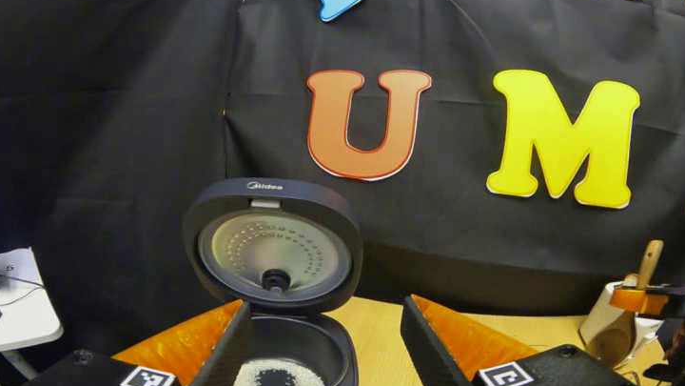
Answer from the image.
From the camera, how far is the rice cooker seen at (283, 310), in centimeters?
Somewhere near 40.1 centimeters.

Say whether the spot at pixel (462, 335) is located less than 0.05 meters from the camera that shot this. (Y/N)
N

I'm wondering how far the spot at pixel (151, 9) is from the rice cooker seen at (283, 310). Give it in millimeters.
Looks like 929 millimeters.

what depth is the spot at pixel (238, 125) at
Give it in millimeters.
Depth: 830 millimeters.

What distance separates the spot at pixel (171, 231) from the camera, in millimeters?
The spot at pixel (171, 231) sits about 793 millimeters away.

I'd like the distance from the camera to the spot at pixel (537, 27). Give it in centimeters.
I'd estimate 44.6 centimeters.

